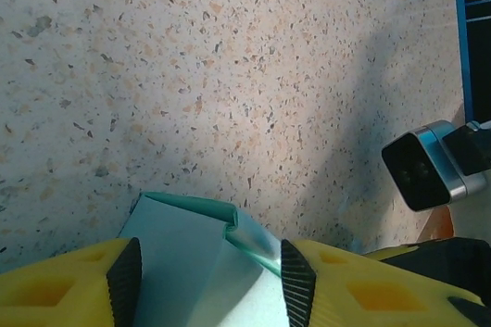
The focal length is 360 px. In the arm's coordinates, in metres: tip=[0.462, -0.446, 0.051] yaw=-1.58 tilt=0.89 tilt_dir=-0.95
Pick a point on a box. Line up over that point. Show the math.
Box: at (188, 274)
Where the gripper would land: (212, 257)
Gap right in the image ≈ -0.009 m
Gap up in the image ≈ -0.002 m
Image right, in the arm's axes = (cos(yaw), sin(yaw)) = (cos(-1.58), sin(-1.58)) = (-0.009, -1.000)
Image up, in the arm's axes = (-sin(yaw), cos(yaw)) = (1.000, -0.009)
Move = gap right · image right + gap up · image up = -0.009 · (-0.009, -1.000) + (-0.002) · (1.000, -0.009) = (-0.002, 0.009) m
New position = tip + move = (0.462, -0.446) + (-0.002, 0.009) = (0.460, -0.437) m
Distance to move = √((-0.002)² + 0.009²) = 0.009 m
Lined up to begin with (within 0.02 m)? 0.009 < 0.02, so yes
